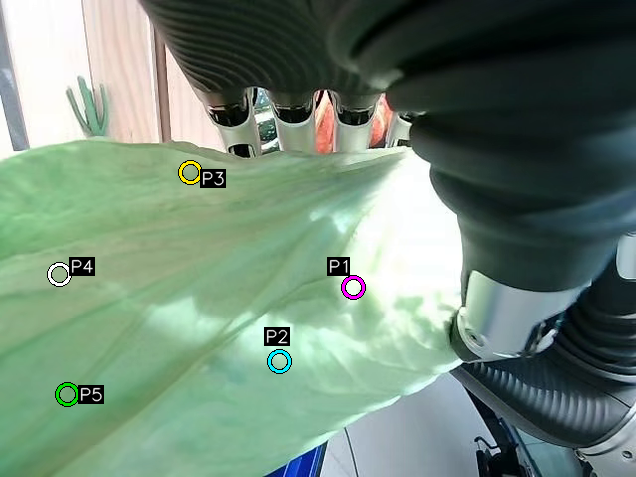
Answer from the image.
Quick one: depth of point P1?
about 11.2 centimetres

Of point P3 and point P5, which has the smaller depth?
point P5

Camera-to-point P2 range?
about 9.4 centimetres

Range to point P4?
about 10.9 centimetres

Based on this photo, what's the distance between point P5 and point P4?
about 4.2 centimetres

